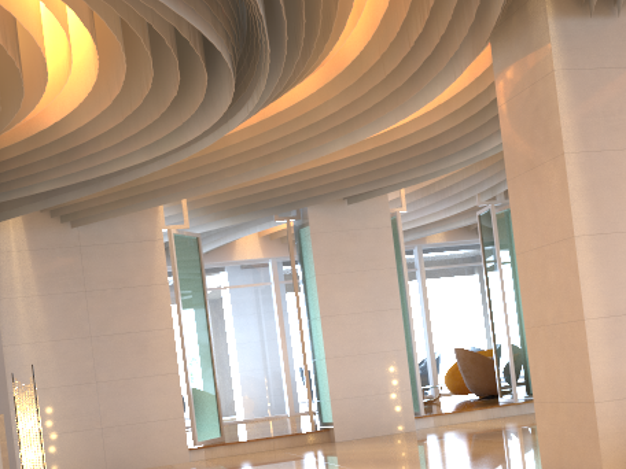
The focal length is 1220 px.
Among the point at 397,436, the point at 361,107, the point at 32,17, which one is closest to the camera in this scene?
the point at 32,17

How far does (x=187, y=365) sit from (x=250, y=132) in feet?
16.4

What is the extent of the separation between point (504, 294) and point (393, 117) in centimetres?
723

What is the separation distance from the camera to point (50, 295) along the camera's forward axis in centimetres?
1785

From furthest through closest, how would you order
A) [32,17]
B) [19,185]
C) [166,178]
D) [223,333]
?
[223,333], [166,178], [19,185], [32,17]

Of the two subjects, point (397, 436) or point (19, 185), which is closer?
point (19, 185)

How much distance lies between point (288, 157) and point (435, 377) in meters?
12.8

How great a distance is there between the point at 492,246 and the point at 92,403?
260 inches

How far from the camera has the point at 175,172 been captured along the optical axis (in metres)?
15.8

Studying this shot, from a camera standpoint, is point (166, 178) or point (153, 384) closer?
point (166, 178)

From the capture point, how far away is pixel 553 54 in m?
9.05

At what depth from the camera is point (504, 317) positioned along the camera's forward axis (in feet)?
62.6

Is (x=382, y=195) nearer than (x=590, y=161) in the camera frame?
No

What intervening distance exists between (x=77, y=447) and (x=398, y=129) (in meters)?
6.56

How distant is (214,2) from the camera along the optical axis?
889 cm

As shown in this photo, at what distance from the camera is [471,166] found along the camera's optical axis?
60.3 ft

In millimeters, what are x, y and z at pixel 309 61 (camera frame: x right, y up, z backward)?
(-12, 1564, -11354)

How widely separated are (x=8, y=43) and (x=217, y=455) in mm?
9206

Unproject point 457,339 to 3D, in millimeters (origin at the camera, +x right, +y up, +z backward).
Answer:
(3155, -2296, -26574)

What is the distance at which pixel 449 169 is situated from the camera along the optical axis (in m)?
16.2

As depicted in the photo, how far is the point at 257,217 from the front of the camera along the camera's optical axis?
19028 mm

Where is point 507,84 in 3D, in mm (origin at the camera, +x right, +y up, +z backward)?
(1587, 1234, -9988)

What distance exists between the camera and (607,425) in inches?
345
